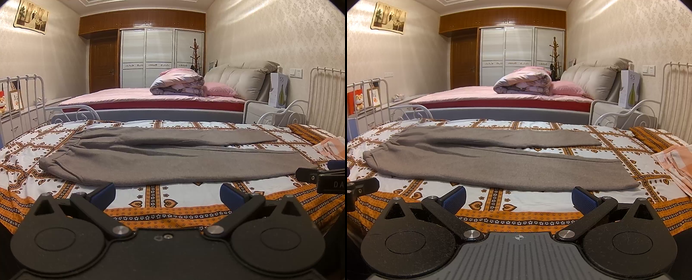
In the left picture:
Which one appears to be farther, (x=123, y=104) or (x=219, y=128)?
(x=123, y=104)

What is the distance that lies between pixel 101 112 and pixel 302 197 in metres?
1.443

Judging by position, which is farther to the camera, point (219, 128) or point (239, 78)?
point (239, 78)

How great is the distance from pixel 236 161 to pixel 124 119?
110.7cm

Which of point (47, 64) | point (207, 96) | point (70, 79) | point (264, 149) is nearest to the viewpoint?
point (264, 149)

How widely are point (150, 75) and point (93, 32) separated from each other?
2.112m

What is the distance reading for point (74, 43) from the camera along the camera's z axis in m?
2.951

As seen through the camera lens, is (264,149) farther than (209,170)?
Yes

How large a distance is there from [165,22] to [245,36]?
8.253 feet

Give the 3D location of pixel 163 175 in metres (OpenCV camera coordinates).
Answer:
(-0.013, 0.069, 0.369)

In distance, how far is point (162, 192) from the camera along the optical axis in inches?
12.77

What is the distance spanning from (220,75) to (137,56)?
245.0cm

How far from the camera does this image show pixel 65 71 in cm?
285.1

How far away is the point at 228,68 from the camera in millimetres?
2068

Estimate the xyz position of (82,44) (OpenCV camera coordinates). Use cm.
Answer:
(-242.9, -281.7, 333.0)

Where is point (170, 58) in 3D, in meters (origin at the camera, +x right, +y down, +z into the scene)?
(0.041, -2.240, 3.644)

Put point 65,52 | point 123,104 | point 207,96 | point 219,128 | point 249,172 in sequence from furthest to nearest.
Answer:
point 65,52
point 207,96
point 123,104
point 219,128
point 249,172

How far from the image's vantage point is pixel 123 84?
383.3 cm

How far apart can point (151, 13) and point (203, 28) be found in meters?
1.431

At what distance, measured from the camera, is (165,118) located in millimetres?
1381

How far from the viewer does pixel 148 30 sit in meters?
3.324

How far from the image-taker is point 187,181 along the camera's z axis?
0.359 m

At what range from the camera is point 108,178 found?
33.9 cm
